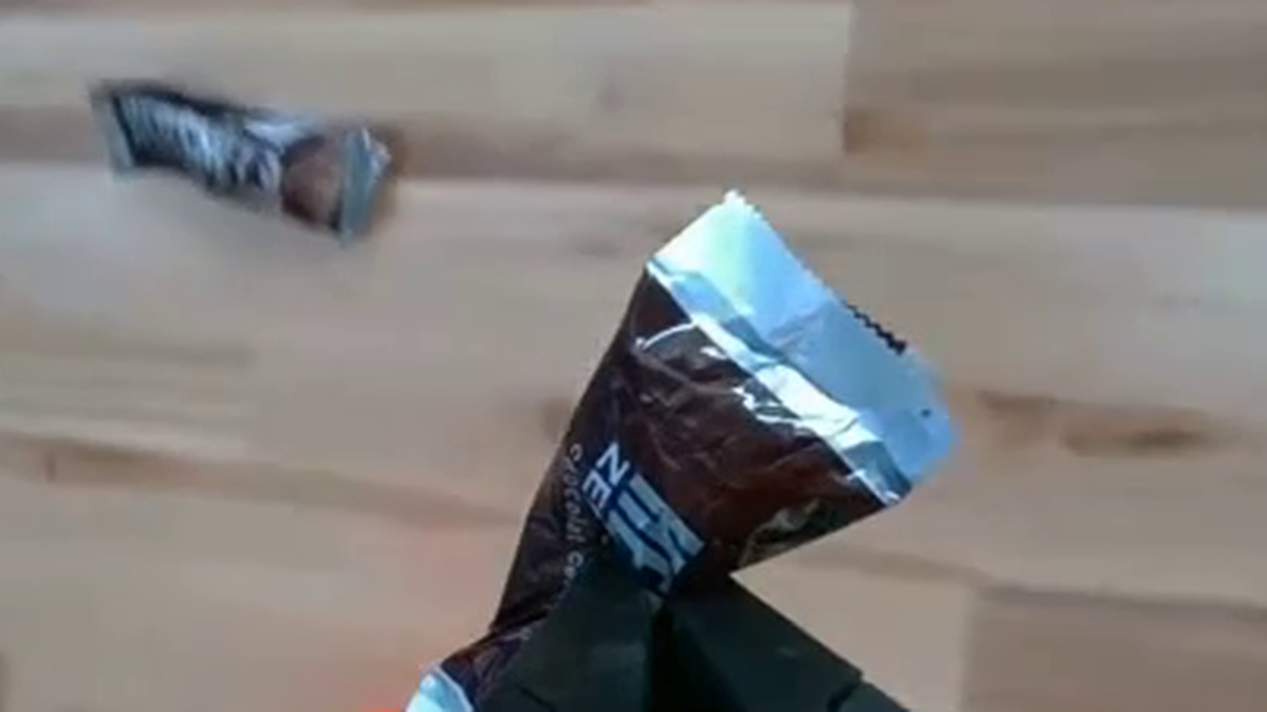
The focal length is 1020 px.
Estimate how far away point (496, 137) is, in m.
0.267
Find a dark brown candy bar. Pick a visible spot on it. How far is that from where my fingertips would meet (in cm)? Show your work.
Where the fingertips would meet: at (661, 596), depth ≈ 10.9 cm
Dark brown candy bar: at (297, 165), depth ≈ 27.4 cm
Ahead = object depth - fingertip depth = 27.4 - 10.9 = 16.5 cm
Right of the fingertips ≈ -8.2 cm
Down from the fingertips ≈ -8.8 cm
Distance = sqrt(ahead^2 + right^2 + down^2) = sqrt(16.5^2 + (-8.2)^2 + (-8.8)^2) = 20.4 cm
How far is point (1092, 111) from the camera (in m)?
0.223
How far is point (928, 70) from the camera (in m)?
0.232
